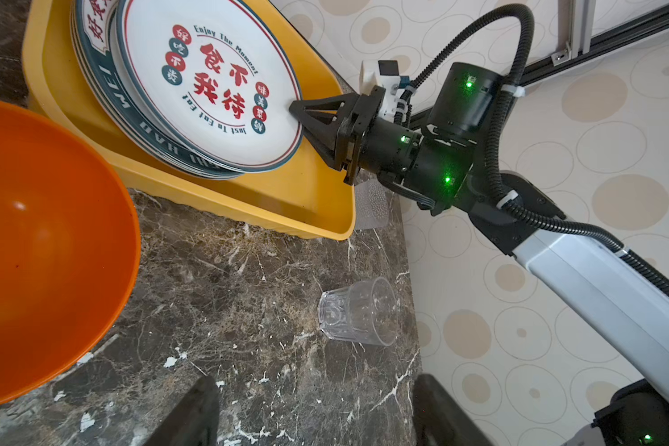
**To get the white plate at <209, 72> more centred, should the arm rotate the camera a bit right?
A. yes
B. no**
B. no

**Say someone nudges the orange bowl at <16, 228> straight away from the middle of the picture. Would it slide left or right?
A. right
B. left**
B. left

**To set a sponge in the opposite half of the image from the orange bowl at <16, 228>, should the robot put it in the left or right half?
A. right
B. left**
A. right

